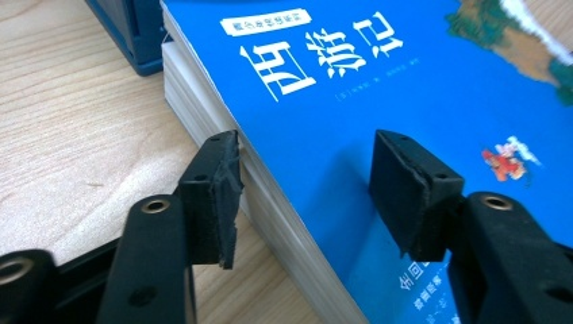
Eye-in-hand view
**Estimate, in the real 3D scene, the distance from the point at (352, 299) to the point at (288, 285). Measure in inches.**
I get 1.5 in.

**I'm trying to tell which is farther from the camera, the point at (325, 99) or the point at (381, 151).**
The point at (325, 99) is the farther one.

**How far from the camera would you say the point at (43, 213) is, in inches?**
Close to 4.3 in.

**The point at (352, 299) nearer to the lens than the point at (288, 285)?**
yep

**Let me know whether the point at (457, 60) is farther from the camera than 9.9 in.**
nope

